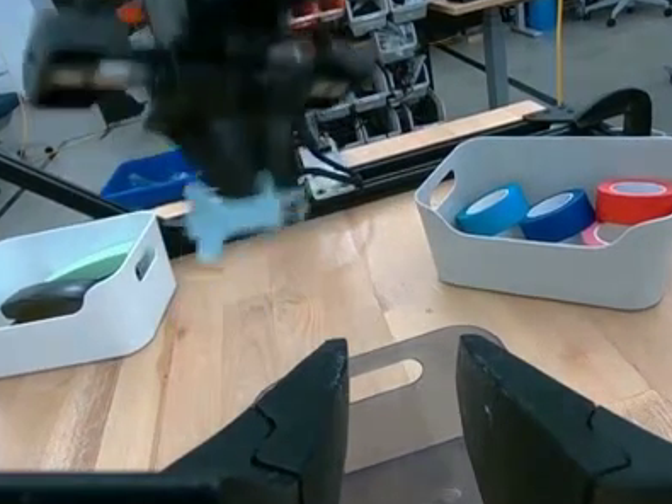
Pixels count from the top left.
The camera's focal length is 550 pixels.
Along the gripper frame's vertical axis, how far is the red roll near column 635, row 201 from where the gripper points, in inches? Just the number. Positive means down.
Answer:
2.0
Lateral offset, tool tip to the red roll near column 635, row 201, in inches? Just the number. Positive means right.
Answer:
8.4
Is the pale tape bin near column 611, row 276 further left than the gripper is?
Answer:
no
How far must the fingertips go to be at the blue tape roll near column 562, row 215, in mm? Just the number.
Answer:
393
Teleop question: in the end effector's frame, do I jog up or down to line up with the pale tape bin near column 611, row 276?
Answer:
down
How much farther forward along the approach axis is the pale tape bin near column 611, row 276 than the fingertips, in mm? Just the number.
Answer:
266
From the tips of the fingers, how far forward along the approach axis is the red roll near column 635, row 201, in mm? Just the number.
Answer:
322
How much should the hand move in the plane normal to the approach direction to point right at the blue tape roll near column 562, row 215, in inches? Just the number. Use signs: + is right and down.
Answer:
6.6, 2.7
